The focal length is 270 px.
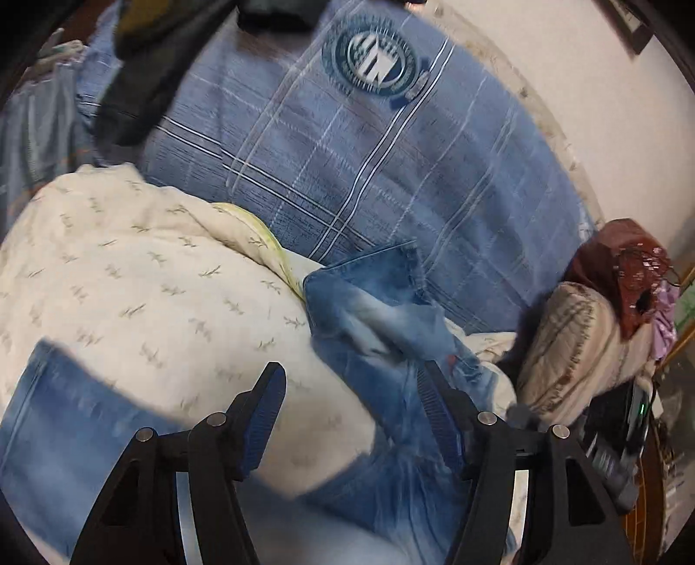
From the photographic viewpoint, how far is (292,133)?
304mm

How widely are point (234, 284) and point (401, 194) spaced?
26.8 centimetres

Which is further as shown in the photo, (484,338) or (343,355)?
(484,338)

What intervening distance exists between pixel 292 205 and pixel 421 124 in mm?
230

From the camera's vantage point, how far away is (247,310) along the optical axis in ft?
0.803

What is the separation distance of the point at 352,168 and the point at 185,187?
0.236 m

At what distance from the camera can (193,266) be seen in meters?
0.237

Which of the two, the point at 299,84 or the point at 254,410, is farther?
the point at 299,84

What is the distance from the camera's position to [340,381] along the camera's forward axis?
10.38 inches

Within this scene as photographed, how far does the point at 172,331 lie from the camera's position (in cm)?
18.3

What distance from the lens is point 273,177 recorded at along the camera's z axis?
32.5 cm

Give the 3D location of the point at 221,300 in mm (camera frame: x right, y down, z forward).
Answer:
(-122, 6, 233)

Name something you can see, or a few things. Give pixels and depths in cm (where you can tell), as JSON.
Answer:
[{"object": "round teal crest", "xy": [369, 60]}, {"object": "blue plaid cover", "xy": [369, 183], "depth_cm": 35.8}, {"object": "cream quilt", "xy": [130, 278], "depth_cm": 18.2}, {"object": "jeans", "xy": [373, 330]}, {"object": "pale wall", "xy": [586, 87]}]

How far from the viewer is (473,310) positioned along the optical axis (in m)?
0.489

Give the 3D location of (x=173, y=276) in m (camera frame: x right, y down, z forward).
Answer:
(-0.169, -0.018, 0.216)

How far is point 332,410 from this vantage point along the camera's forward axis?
0.234m

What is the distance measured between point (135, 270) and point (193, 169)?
0.589 ft

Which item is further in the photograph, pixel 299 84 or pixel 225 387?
pixel 299 84
